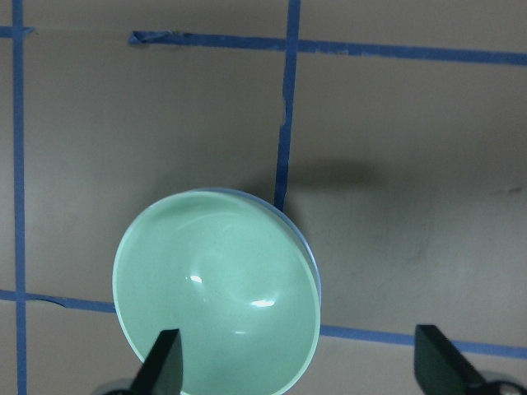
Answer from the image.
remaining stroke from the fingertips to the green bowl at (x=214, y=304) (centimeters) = 17
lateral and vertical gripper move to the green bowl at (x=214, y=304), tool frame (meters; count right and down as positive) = (-0.06, 0.05)
